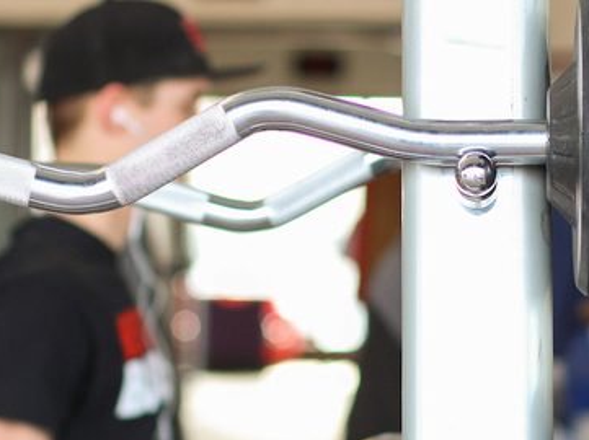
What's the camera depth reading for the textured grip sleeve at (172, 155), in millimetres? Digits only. 1018
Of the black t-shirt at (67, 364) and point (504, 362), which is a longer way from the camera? black t-shirt at (67, 364)
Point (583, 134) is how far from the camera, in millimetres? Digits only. 968
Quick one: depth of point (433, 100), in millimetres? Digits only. 1059
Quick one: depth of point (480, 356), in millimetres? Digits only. 1050
